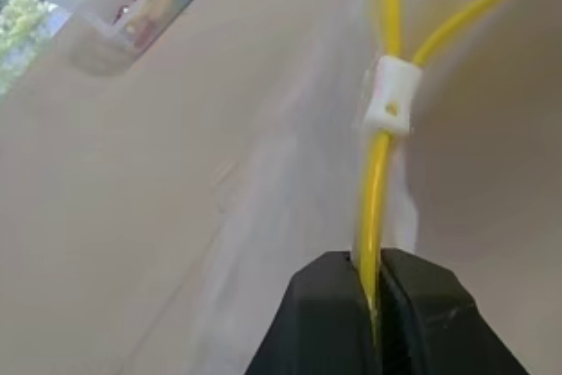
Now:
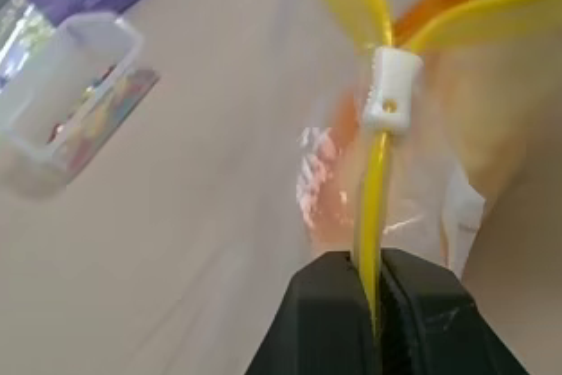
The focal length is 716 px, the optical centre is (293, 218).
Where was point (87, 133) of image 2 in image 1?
[152, 15]
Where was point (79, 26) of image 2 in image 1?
out of view
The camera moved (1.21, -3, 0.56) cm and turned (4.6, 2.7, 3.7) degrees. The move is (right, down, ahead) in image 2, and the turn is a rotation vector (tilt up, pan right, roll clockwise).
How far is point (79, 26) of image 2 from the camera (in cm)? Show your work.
Match in image 1: out of view, so can't triangulate
Depth by eye ≈ 46.6 cm
